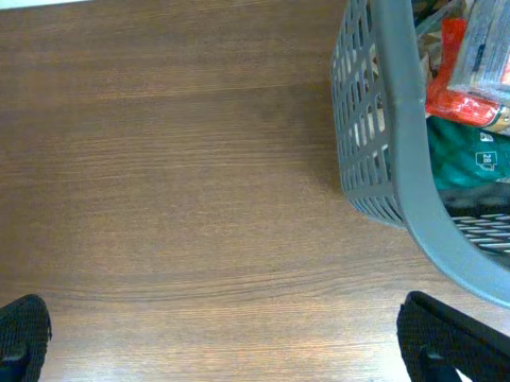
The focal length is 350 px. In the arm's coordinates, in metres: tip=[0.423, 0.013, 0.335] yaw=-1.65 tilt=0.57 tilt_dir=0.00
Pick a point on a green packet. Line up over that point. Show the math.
Green packet: pixel (478, 158)
Where the gripper would land: (244, 248)
Error right in the image ~ 0.229 m
Error up in the image ~ 0.096 m
Image right, in the arm's axes = (cos(yaw), sin(yaw)) = (cos(-1.65), sin(-1.65)) = (-0.079, -0.997)
Image up, in the arm's axes = (-sin(yaw), cos(yaw)) = (0.997, -0.079)
Move = error right * image right + error up * image up = 0.229 * (-0.079, -0.997) + 0.096 * (0.997, -0.079) = (0.078, -0.236) m
Goal = tip + move = (0.423, 0.013) + (0.078, -0.236) = (0.501, -0.223) m
Distance to move = sqrt(0.078**2 + (-0.236)**2) = 0.249 m
Lined up before moving (within 0.02 m)? 0.249 >= 0.02, so no
